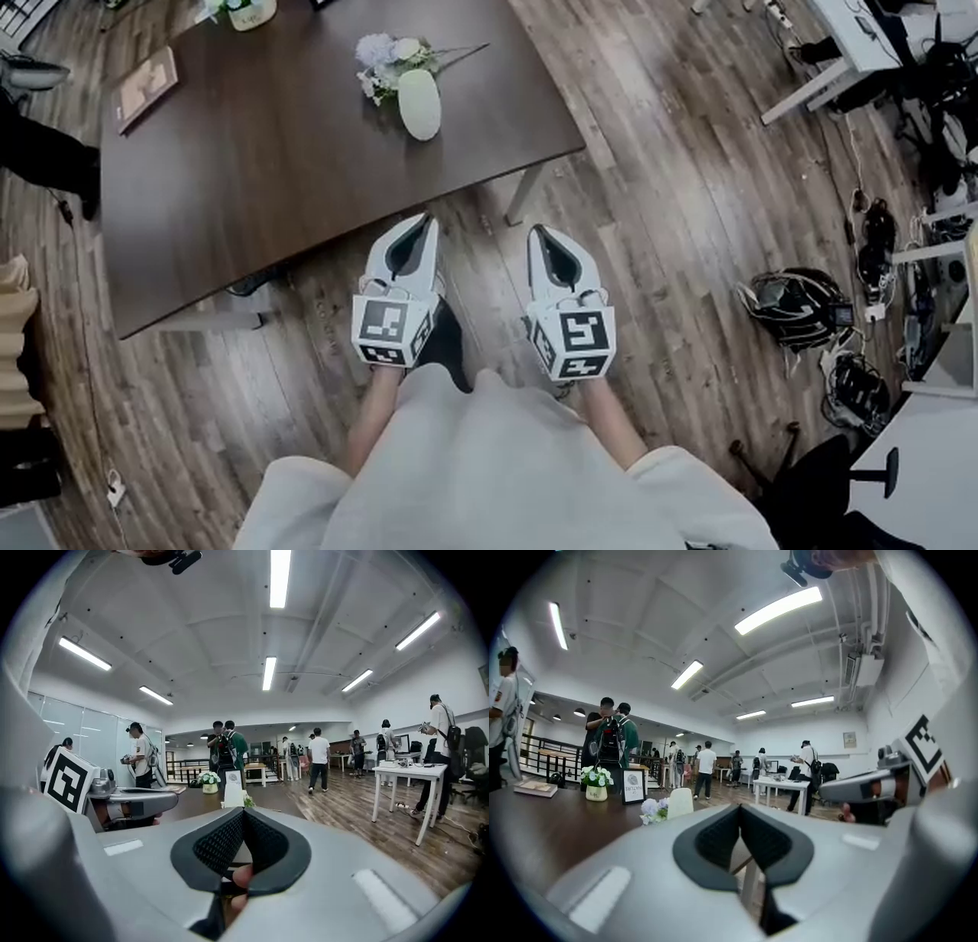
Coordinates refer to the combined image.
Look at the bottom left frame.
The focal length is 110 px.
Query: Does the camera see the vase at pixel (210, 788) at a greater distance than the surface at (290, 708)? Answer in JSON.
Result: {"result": false}
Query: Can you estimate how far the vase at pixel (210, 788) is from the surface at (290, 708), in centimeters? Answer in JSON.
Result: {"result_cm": 410.2}
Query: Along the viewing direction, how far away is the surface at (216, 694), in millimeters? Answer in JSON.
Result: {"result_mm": 4148}
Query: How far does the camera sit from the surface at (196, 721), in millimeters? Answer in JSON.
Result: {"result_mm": 4190}
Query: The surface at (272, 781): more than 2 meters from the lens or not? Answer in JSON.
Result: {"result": true}
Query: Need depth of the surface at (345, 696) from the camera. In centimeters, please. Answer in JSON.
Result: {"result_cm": 372.6}
